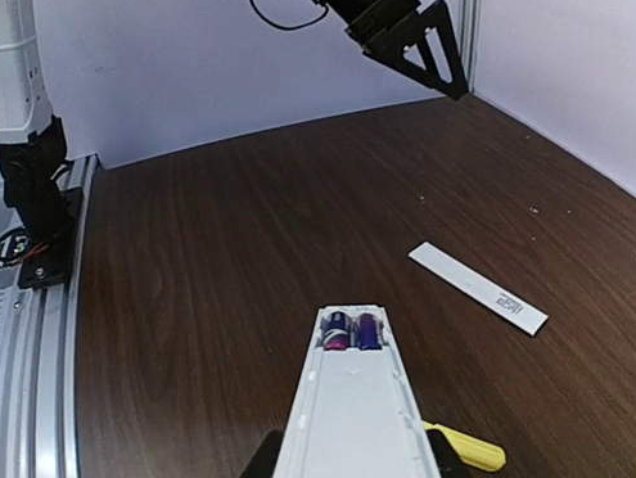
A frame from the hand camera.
**Question:** What depth would a depth sensor at the camera report for the spot at pixel column 431, row 275?
A: 41.5cm B: 89.9cm C: 194.8cm
**Answer:** A

**Question:** What depth would a depth sensor at the camera report for the spot at pixel column 563, row 379?
A: 18.6cm B: 30.7cm
**Answer:** B

**Question:** What depth would a depth sensor at the camera report for the spot at pixel column 46, row 338?
A: 36.8cm B: 169.9cm C: 61.3cm D: 102.0cm
**Answer:** A

